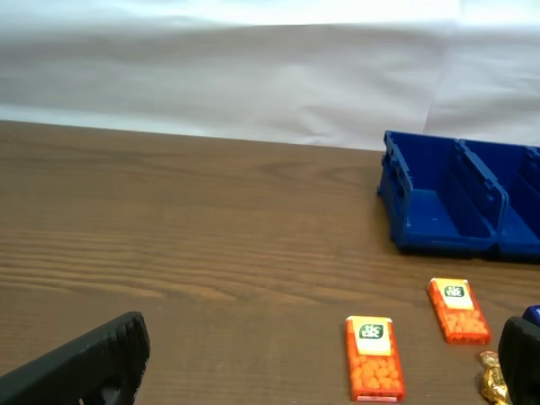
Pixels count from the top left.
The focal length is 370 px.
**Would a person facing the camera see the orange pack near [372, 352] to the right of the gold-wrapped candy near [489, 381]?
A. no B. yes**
B. yes

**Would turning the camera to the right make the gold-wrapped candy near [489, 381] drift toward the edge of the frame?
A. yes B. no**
B. no

